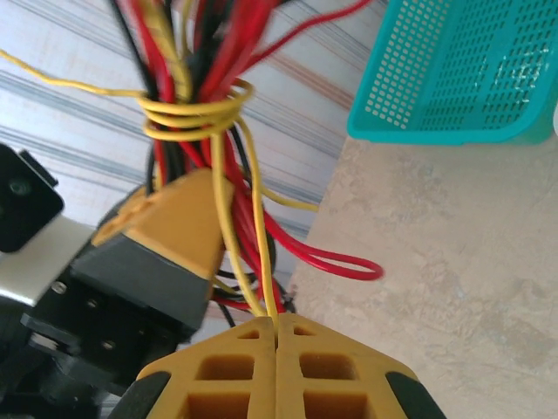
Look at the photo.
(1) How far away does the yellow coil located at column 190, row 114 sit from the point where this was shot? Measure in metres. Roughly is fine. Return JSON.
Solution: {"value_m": 0.12}
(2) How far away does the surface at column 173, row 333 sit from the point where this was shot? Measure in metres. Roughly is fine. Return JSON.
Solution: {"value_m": 0.16}
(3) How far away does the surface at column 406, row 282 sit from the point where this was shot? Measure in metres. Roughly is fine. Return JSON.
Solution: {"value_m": 0.48}
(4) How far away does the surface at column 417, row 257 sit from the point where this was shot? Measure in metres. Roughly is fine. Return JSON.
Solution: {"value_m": 0.48}
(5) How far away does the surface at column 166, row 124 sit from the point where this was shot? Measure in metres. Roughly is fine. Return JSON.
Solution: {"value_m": 0.12}
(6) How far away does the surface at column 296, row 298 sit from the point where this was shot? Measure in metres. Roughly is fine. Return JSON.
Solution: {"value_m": 0.68}
